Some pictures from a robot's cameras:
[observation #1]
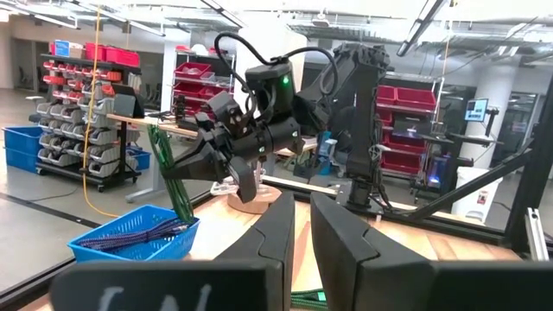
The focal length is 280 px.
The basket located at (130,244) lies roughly 38.2 centimeters from the fingertips.
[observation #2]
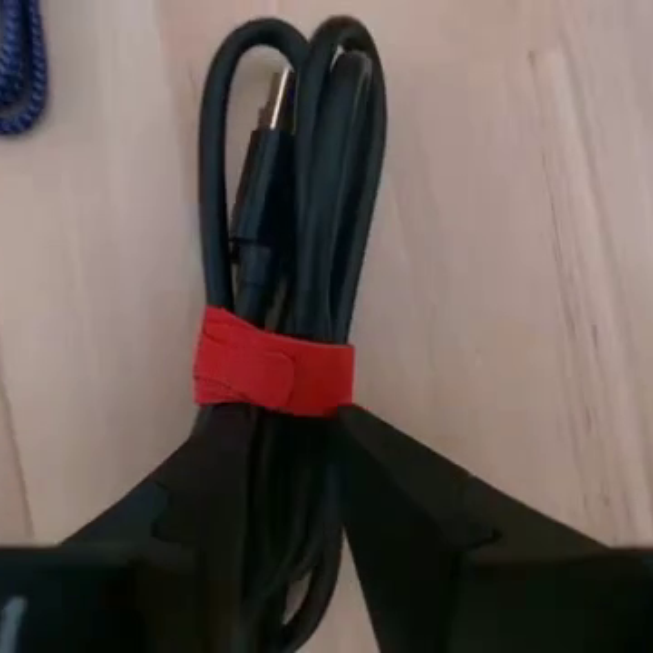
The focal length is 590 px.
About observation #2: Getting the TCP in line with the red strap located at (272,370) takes 0.4 centimeters left and 1.3 centimeters up.
